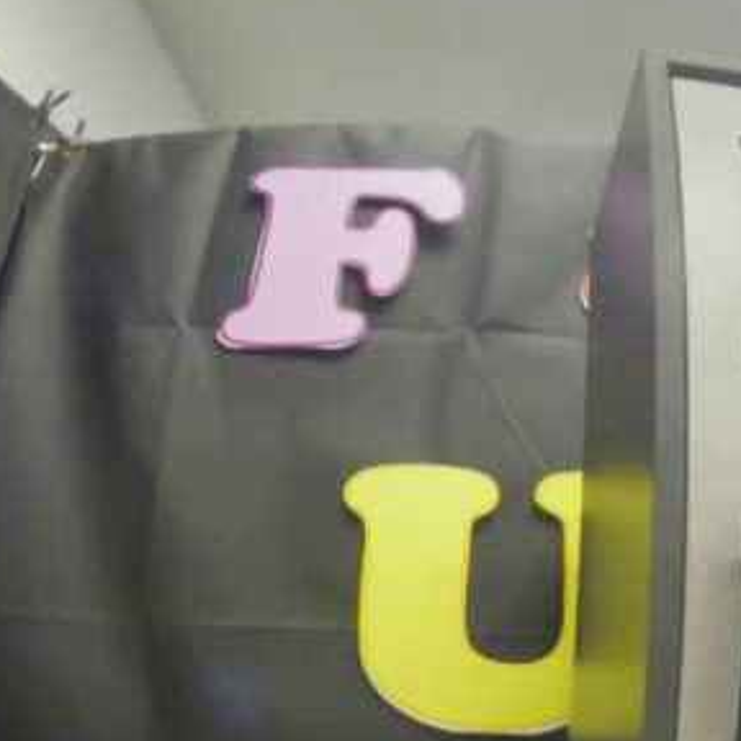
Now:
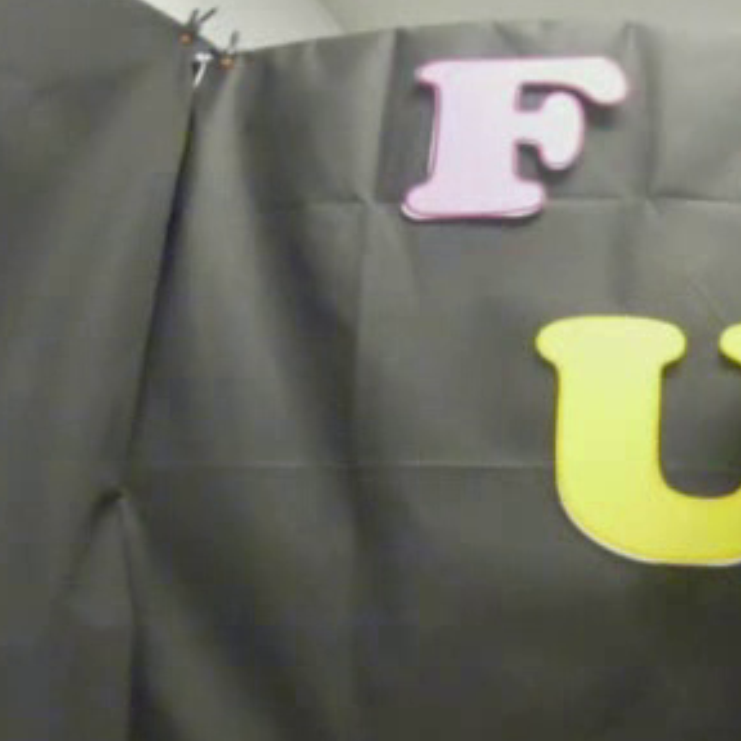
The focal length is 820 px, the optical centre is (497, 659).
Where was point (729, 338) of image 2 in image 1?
[544, 489]
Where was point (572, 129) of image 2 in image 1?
[402, 251]
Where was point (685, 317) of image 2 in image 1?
[500, 467]
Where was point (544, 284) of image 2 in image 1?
[356, 426]
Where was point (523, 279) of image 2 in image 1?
[335, 419]
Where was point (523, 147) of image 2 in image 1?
[349, 270]
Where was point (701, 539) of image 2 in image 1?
[507, 706]
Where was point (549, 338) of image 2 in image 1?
[357, 488]
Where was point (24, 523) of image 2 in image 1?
out of view
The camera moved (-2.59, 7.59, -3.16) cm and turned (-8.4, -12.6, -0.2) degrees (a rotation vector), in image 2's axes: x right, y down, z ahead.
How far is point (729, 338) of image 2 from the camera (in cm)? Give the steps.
Match in image 1: (544, 489)
Lens distortion: too large to triangulate
Depth ≈ 85.3 cm
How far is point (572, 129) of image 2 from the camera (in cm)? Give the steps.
Match in image 1: (402, 251)
Lens distortion: too large to triangulate
Depth ≈ 86.7 cm
